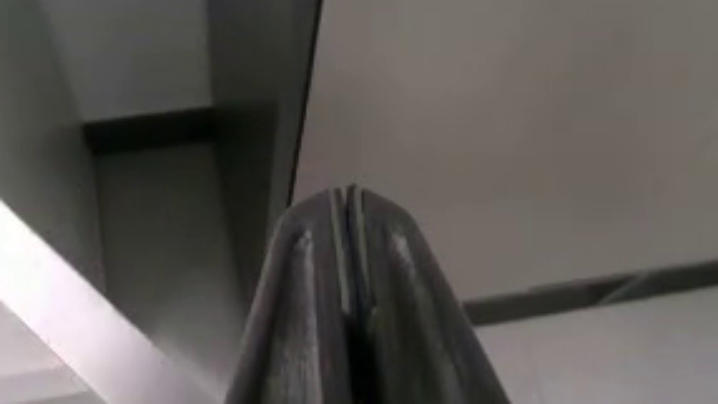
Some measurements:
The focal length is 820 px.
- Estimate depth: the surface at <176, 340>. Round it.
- Around 101 centimeters.
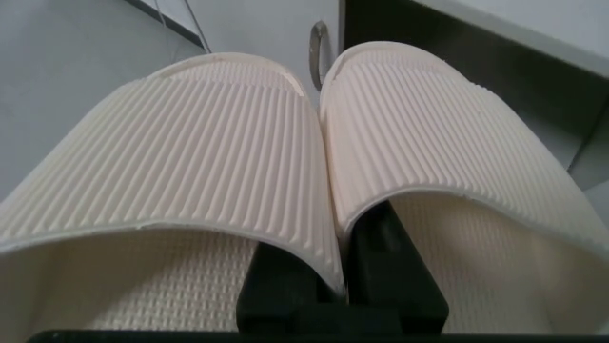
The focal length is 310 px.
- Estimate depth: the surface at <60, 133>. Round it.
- Around 138 centimeters.
